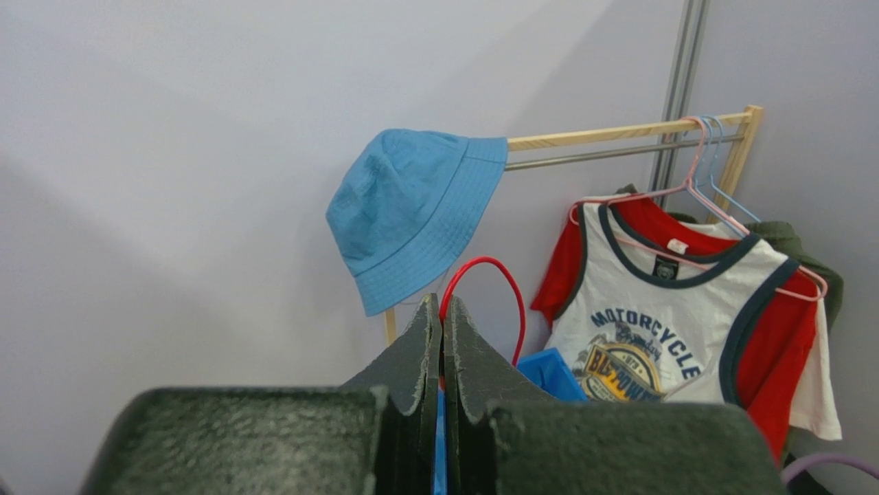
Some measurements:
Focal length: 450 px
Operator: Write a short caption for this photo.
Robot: Gripper facing a small clothes rack
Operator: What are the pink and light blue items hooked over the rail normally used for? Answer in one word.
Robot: Hanging
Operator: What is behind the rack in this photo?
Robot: Plain pale walls
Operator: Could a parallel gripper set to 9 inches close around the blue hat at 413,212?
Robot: yep
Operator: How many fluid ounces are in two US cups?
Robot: 16 fluid ounces
